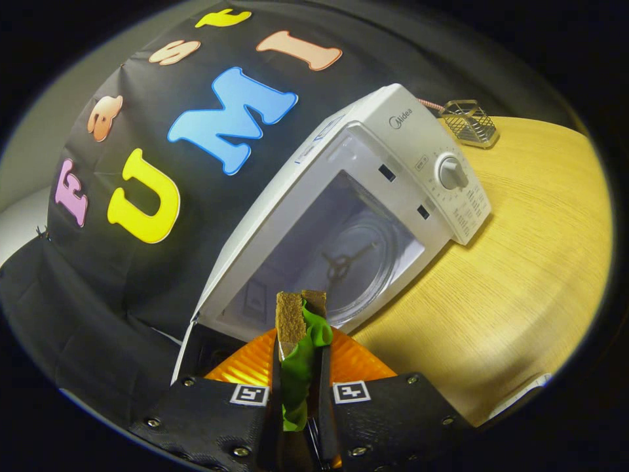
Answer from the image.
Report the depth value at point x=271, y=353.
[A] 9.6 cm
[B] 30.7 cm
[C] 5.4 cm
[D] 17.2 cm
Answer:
A
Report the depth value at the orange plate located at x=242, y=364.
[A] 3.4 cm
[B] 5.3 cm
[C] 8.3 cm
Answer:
C
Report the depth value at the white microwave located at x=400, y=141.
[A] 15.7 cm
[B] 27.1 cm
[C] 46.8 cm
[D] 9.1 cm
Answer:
A
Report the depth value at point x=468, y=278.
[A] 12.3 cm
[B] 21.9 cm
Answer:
B
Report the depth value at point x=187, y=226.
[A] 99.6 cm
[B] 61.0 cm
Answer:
B
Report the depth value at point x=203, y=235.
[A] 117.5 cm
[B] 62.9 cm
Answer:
B
